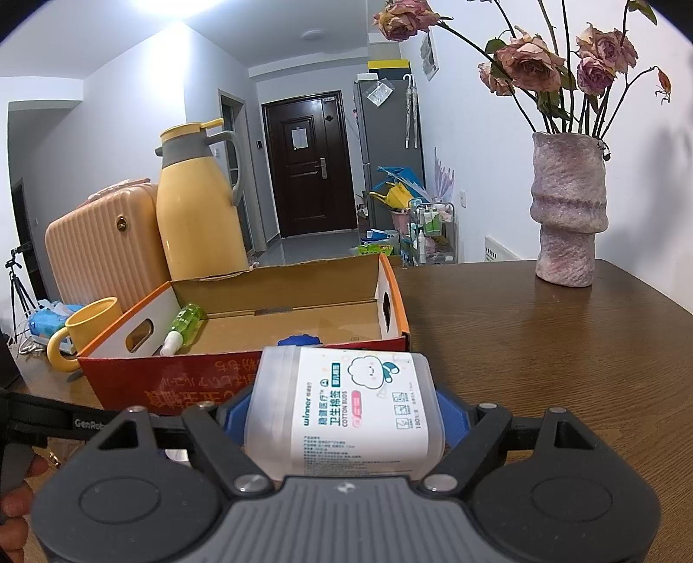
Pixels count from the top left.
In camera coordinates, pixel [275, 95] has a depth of 382.4 cm.
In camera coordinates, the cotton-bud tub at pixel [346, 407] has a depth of 11.9 cm.
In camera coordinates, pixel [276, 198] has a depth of 446.2 cm.
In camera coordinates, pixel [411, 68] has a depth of 228.9 cm.
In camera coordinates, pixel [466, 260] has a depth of 176.0 cm.
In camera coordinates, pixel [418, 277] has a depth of 52.2 cm.
